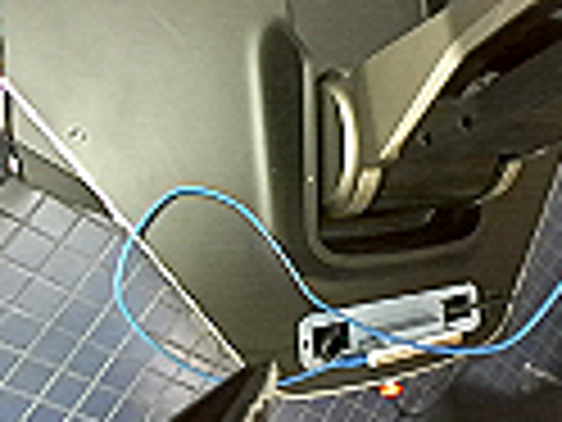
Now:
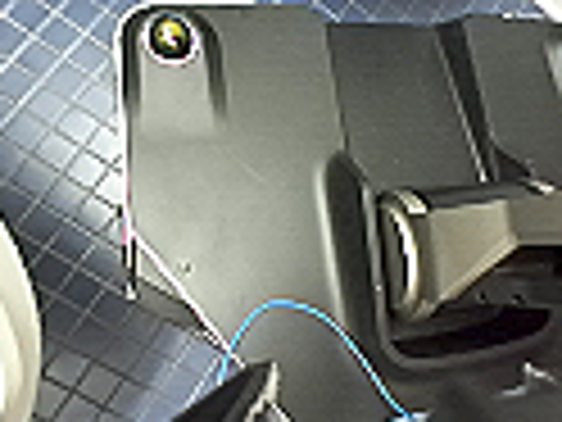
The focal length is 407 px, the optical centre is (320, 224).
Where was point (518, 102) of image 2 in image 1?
out of view
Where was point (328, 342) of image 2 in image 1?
[247, 237]
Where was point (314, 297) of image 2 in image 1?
[235, 186]
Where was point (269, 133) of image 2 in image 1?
out of view
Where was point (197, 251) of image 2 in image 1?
[93, 116]
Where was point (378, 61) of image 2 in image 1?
out of view
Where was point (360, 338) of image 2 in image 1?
[284, 237]
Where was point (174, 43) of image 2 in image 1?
out of view
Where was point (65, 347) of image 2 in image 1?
out of view
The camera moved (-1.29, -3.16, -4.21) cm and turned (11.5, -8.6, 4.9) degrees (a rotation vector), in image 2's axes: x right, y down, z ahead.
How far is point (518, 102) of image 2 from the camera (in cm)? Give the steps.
Match in image 1: out of view, so can't triangulate
Estimated depth ≈ 54.0 cm
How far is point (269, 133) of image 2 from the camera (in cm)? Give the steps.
Match in image 1: out of view, so can't triangulate
Estimated depth ≈ 44.5 cm
